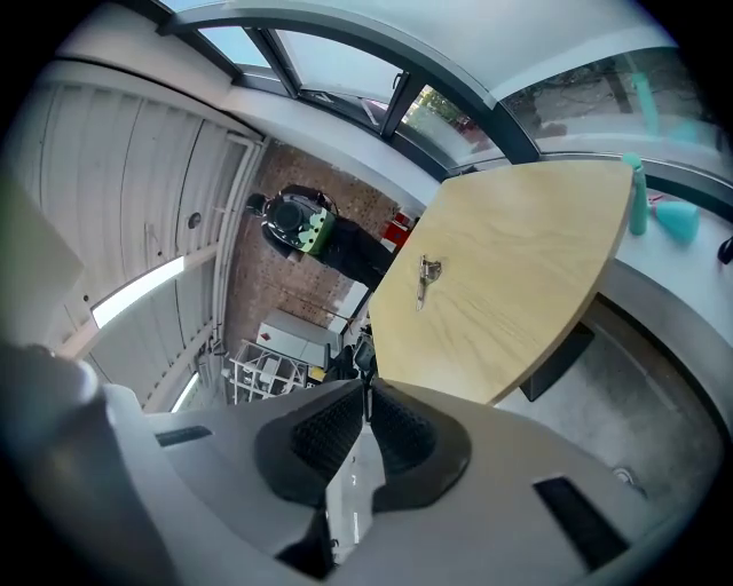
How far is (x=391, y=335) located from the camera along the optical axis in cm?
49.1

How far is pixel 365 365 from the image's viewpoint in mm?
1935

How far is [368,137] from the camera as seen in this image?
46.21 inches

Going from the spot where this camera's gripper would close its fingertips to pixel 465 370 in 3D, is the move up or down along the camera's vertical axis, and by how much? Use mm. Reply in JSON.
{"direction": "down", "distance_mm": 67}

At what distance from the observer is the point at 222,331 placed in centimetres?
324.8

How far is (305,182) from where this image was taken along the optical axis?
2251 millimetres

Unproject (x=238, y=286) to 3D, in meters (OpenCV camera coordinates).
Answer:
(-2.500, -0.118, 2.916)

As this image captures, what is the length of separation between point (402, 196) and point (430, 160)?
515mm

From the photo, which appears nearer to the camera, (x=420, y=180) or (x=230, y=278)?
(x=420, y=180)

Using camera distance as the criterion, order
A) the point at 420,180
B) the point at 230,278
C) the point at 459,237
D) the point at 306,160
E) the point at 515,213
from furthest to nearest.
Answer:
the point at 230,278 → the point at 306,160 → the point at 420,180 → the point at 459,237 → the point at 515,213

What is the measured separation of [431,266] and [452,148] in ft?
4.524

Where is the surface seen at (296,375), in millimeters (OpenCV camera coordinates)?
(-1666, 1942, 3647)

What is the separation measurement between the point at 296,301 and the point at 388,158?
2.768 meters

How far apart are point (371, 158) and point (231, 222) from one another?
7.475 feet

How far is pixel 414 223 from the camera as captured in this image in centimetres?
234.1

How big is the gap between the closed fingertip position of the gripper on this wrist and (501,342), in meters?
0.215

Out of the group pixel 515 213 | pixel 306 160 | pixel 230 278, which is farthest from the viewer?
pixel 230 278

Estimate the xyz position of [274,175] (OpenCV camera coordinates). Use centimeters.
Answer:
(-141.3, -177.7, 214.7)

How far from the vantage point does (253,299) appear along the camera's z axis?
305.8 cm

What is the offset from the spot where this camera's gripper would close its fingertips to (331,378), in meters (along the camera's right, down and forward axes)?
(-0.306, 0.691, 1.293)

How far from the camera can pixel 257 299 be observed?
10.053 ft

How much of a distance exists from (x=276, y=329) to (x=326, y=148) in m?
2.694

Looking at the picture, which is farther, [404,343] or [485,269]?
[404,343]

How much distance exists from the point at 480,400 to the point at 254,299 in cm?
372.2

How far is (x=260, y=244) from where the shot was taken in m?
2.608

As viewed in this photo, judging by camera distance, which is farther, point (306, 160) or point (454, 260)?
point (306, 160)

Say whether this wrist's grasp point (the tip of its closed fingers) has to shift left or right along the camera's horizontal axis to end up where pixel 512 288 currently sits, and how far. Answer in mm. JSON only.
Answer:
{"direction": "right", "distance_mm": 223}
